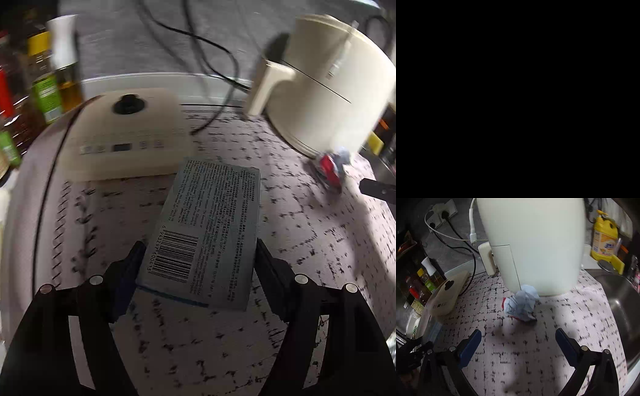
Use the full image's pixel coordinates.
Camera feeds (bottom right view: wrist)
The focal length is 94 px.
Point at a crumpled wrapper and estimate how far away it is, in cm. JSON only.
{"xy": [521, 304], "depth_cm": 16.4}
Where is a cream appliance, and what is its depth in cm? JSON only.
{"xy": [533, 243], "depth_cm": 11.6}
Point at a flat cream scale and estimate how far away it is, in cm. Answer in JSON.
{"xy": [446, 298], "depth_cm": 26.7}
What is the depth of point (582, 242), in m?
0.11
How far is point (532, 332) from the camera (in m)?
0.17
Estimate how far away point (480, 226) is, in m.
0.24
